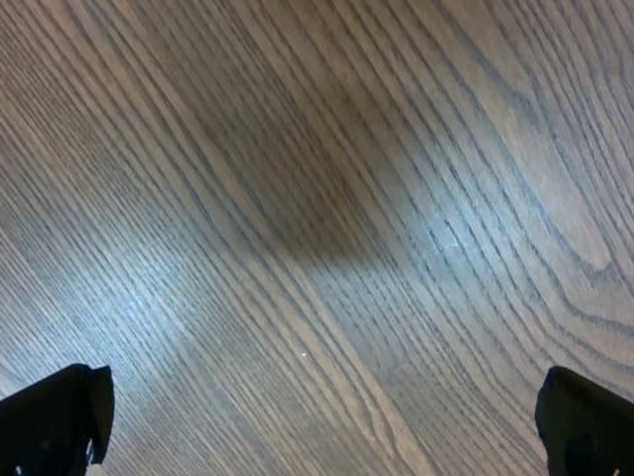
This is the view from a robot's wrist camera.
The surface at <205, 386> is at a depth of 224 millimeters.
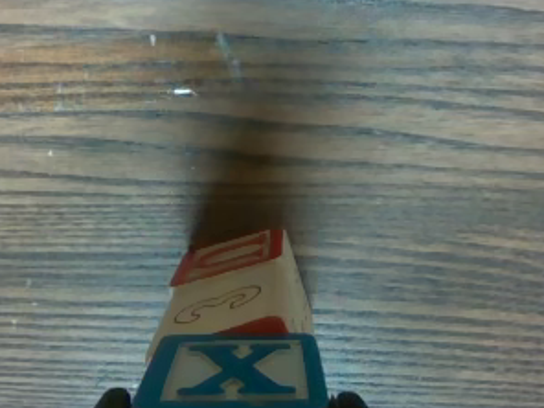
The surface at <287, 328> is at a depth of 111 millimeters.
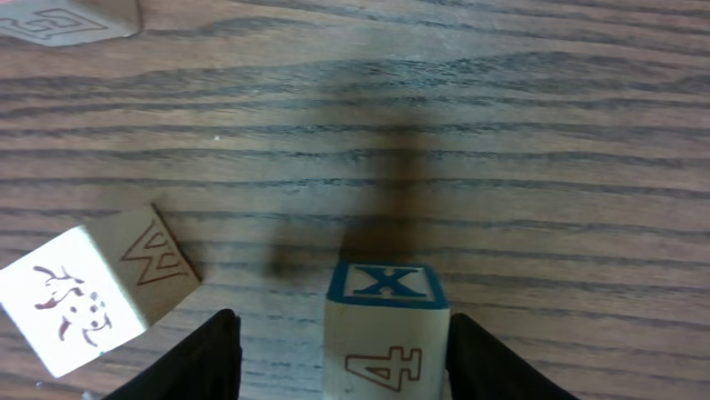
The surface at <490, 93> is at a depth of 102 millimeters.
